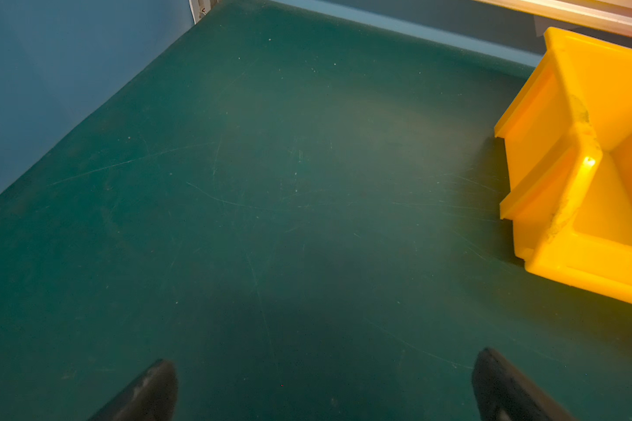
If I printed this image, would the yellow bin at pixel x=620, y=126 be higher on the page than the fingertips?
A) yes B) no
A
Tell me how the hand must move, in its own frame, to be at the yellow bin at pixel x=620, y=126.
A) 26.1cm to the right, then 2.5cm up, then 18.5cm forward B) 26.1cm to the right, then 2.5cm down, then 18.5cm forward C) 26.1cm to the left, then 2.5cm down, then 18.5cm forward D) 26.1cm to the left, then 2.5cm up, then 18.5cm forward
A
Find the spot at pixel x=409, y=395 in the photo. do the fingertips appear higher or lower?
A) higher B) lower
A
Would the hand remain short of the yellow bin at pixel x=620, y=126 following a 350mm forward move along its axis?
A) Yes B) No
B
